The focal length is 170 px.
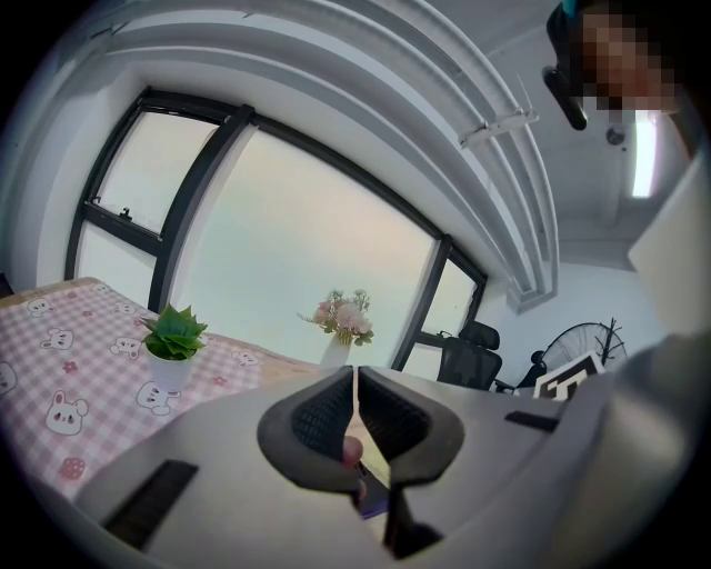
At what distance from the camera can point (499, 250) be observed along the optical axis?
4.272 feet

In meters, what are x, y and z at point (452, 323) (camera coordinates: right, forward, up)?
(1.054, 1.629, -0.423)

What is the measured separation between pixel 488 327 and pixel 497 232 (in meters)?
0.861

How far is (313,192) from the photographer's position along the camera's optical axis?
36.42 inches

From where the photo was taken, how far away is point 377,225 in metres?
1.129

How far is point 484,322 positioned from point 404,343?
1.130m

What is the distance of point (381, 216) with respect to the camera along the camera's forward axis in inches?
44.70

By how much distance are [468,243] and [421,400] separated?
1.622 m

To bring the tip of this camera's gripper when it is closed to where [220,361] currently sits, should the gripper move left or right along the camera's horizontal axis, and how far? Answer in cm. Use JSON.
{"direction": "left", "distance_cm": 39.1}

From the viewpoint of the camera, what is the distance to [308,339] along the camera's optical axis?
1031mm

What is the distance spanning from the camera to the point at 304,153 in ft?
2.813

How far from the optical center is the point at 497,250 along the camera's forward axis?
1.272 m

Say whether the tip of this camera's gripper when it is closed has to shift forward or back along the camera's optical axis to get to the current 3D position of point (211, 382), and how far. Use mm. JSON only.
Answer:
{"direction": "forward", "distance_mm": 184}

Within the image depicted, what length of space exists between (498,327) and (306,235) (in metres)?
2.322

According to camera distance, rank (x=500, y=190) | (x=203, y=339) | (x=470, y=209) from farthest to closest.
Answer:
(x=470, y=209), (x=500, y=190), (x=203, y=339)

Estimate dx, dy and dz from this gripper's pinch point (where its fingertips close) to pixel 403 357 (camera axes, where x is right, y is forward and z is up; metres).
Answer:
(0.395, 1.173, -0.543)

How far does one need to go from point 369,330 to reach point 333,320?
0.102 metres

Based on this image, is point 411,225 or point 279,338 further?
point 411,225

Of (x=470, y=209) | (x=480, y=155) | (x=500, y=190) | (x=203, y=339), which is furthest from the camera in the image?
(x=470, y=209)

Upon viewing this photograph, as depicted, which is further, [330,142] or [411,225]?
[411,225]

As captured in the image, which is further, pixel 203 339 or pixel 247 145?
pixel 247 145

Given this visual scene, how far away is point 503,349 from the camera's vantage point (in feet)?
6.270

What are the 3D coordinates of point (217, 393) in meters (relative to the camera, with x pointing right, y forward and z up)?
(-0.312, 0.275, -0.248)

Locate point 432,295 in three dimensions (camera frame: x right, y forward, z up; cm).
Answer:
(65.3, 132.5, -8.6)

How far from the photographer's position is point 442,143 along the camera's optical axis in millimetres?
746

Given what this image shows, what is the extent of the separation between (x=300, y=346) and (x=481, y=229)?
1600mm

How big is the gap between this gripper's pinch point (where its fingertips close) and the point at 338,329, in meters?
0.358
